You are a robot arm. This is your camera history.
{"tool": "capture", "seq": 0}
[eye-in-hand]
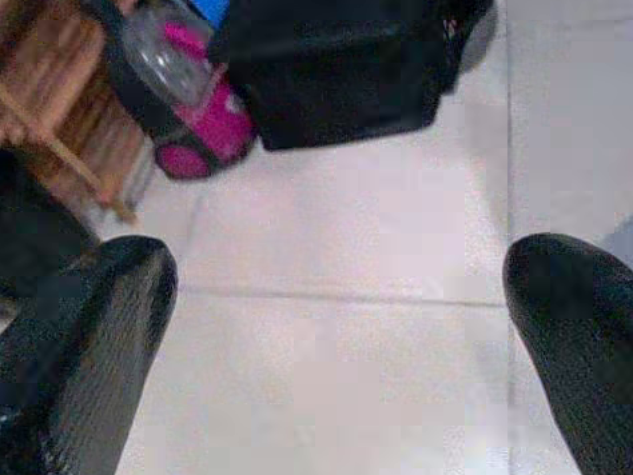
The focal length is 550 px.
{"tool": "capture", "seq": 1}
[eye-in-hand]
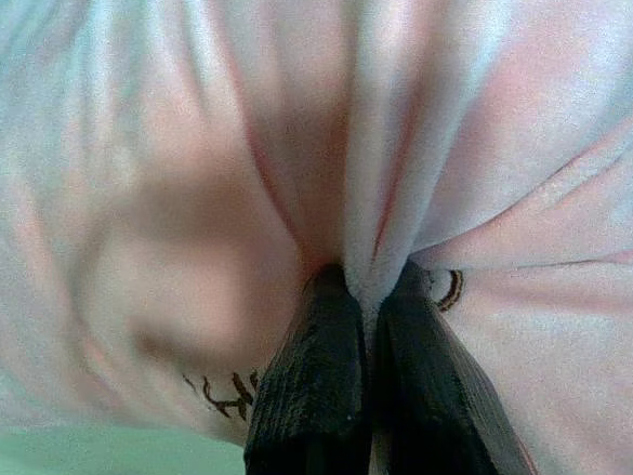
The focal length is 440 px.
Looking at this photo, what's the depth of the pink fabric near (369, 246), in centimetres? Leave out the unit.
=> 8.0
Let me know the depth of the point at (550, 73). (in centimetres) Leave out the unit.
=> 7.6
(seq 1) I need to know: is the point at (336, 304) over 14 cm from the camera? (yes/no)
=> no
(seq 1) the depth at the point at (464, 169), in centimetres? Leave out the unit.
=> 8.0
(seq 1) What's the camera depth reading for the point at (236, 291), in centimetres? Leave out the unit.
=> 10.9
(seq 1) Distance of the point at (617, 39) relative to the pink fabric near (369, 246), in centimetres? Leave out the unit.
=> 5.5
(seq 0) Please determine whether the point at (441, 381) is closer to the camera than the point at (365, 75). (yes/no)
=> yes
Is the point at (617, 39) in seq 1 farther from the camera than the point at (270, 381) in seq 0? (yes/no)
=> no
